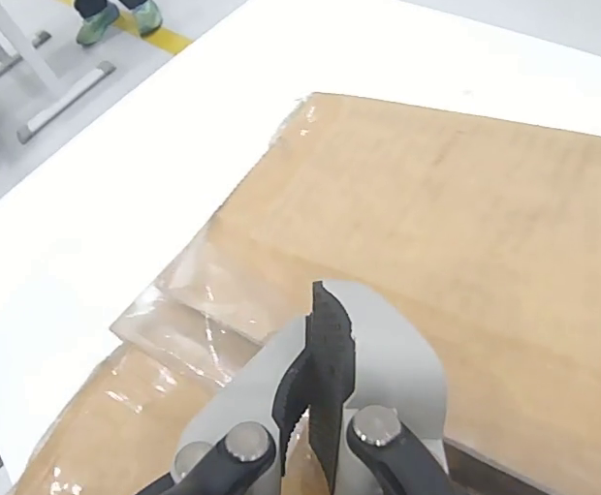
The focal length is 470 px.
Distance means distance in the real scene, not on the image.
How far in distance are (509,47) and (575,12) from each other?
48.40 inches

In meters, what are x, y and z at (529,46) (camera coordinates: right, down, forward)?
(0.208, -0.184, 0.439)

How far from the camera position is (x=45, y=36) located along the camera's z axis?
7.716ft

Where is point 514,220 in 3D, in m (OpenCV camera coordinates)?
(0.068, -0.009, 0.149)

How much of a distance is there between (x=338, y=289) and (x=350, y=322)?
0.014 m

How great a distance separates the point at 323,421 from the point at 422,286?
5.8 cm

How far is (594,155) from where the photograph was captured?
155 millimetres

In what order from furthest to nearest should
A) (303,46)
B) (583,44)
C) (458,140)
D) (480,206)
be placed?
(583,44)
(303,46)
(458,140)
(480,206)

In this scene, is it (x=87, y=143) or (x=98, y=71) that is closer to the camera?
(x=87, y=143)

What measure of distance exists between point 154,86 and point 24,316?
31.7 centimetres

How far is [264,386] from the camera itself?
0.322 feet

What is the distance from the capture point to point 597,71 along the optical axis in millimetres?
395

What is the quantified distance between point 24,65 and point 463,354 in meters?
2.672

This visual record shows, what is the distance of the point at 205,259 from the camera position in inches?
7.13

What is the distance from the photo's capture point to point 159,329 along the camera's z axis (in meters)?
0.168

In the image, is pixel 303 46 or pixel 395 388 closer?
pixel 395 388

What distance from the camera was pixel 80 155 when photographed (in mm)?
571

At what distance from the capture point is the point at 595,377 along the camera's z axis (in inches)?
4.39

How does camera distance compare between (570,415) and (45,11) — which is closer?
(570,415)

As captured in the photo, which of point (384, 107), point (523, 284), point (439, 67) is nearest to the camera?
point (523, 284)

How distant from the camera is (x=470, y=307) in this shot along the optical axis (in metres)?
0.134

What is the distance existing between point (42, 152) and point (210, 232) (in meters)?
1.891

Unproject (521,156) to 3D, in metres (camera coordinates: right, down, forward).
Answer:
(0.076, -0.032, 0.164)
